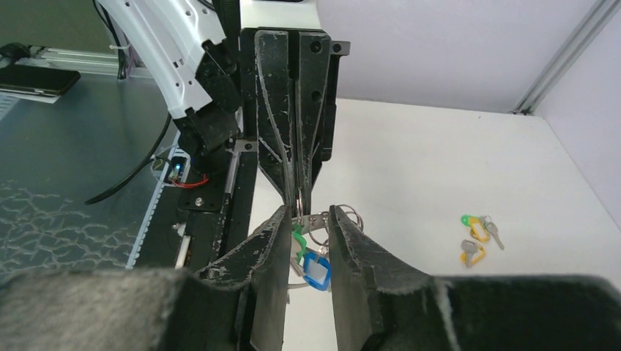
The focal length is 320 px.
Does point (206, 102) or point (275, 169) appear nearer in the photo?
point (275, 169)

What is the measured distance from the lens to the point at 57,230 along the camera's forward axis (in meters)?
0.478

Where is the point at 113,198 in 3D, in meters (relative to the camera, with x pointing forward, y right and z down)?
(0.523, -0.335, 0.038)

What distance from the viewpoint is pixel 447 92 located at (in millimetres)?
827

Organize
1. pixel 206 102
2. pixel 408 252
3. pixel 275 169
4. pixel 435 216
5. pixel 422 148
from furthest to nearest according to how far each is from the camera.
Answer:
pixel 422 148 > pixel 435 216 > pixel 408 252 > pixel 206 102 > pixel 275 169

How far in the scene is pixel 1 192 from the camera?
50.8 cm

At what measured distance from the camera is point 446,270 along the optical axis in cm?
51.1

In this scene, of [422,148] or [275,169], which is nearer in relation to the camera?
[275,169]

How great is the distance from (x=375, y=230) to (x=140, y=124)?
50.7cm

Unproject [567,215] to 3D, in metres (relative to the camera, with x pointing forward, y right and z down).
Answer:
(0.608, 0.497, 0.077)

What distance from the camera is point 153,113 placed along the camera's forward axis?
2.159ft

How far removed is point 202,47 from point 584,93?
0.806 m

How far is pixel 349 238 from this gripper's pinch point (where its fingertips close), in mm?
49

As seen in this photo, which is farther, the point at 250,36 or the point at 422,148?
the point at 422,148

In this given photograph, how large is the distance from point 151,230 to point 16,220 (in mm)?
203

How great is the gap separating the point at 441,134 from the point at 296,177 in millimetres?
613

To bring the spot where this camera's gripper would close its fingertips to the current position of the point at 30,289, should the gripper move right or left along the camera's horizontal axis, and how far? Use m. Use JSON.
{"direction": "left", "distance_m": 0.027}

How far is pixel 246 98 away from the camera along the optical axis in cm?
23.5

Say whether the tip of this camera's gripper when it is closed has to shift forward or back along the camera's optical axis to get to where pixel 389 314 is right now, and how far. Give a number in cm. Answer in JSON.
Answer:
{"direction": "back", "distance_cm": 10.3}

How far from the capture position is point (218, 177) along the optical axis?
0.567m

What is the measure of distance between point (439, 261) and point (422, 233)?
0.054 m

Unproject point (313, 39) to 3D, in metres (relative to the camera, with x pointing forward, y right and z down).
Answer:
(0.206, 0.000, -0.090)

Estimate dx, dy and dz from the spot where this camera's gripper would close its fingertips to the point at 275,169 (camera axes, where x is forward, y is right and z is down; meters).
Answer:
(0.086, -0.026, -0.022)

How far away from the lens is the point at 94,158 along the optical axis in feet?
1.870

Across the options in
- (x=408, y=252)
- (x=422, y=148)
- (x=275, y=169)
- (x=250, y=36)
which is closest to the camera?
(x=250, y=36)

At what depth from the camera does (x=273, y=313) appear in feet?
0.237

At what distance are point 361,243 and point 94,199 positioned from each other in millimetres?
560
